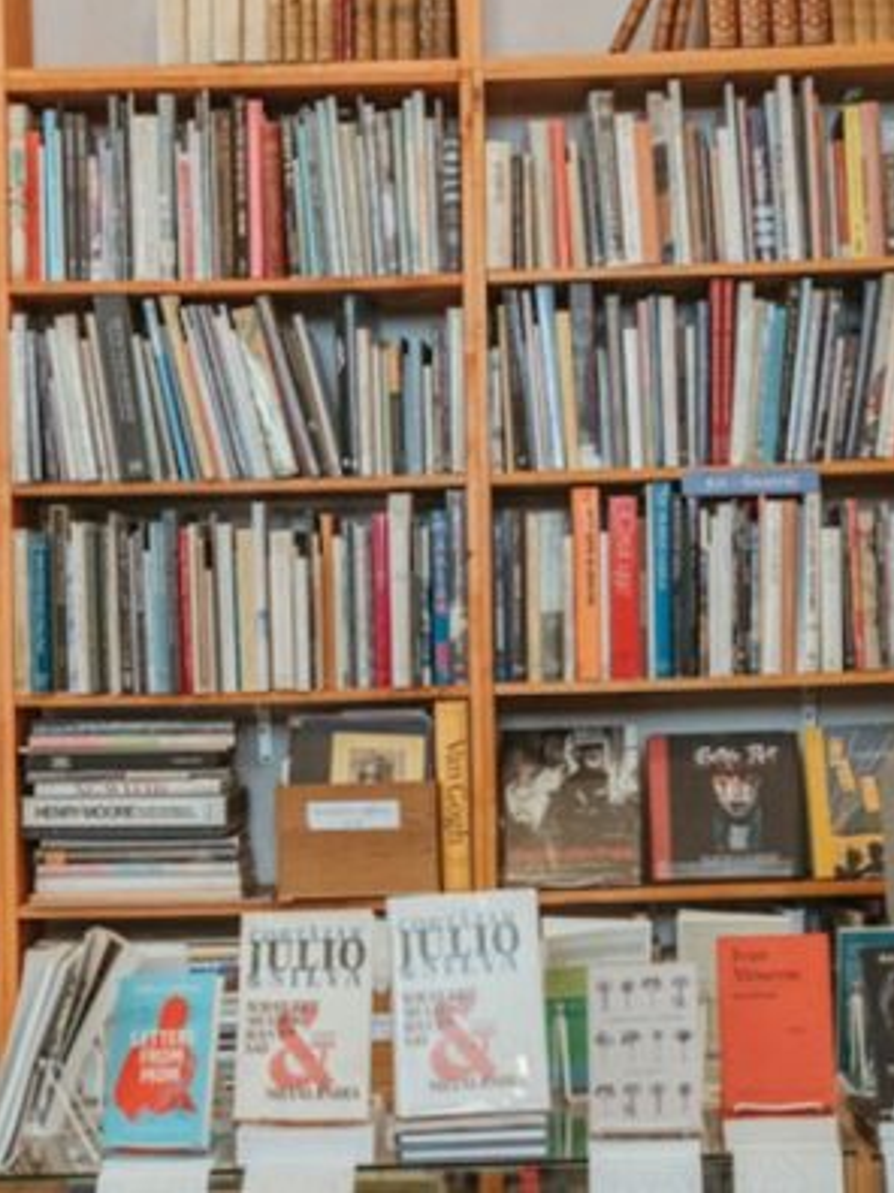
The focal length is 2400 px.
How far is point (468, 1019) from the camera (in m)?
2.312
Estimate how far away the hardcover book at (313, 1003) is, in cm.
232.0
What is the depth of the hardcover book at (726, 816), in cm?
447.7
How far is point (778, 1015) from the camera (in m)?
2.307
